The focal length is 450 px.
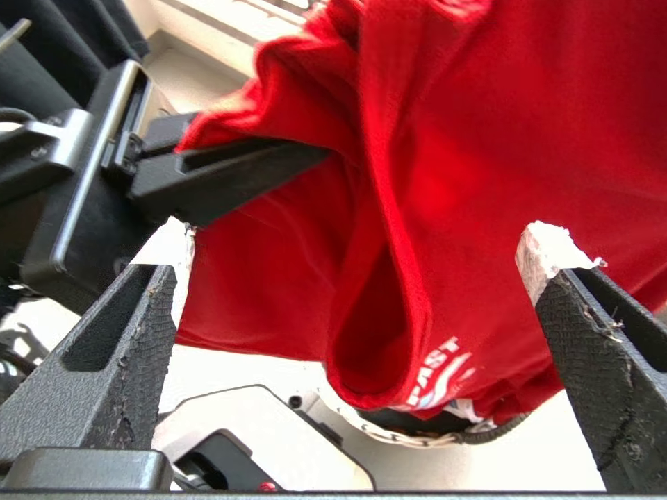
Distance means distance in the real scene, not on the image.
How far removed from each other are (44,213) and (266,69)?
0.269ft

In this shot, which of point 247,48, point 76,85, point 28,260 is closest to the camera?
point 28,260

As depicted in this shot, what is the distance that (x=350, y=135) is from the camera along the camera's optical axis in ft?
0.484

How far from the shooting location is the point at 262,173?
5.88 inches

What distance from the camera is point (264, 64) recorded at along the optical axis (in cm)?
13.0

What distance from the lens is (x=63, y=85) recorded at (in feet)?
1.930

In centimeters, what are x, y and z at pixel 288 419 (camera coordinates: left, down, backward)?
(7.6, 28.0, -74.1)

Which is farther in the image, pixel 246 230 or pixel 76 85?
pixel 76 85

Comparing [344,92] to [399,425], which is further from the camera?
[399,425]

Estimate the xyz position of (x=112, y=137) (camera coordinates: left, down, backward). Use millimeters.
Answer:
(80, -41, -160)

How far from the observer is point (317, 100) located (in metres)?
0.138

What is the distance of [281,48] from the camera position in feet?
0.422

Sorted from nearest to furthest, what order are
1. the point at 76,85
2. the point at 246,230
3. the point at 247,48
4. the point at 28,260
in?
the point at 28,260 < the point at 246,230 < the point at 76,85 < the point at 247,48

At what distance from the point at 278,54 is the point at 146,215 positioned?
0.073 m

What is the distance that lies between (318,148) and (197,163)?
0.042 meters

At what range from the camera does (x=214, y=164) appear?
0.146 meters

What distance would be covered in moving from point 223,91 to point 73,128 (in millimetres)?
1366

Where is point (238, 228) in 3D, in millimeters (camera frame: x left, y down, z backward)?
(40, -9, -188)

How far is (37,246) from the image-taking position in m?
0.130

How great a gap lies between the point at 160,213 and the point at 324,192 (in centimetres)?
6.0

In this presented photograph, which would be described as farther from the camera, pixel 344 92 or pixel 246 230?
pixel 246 230

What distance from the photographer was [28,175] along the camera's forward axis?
0.465 feet

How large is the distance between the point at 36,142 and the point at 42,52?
53.4cm
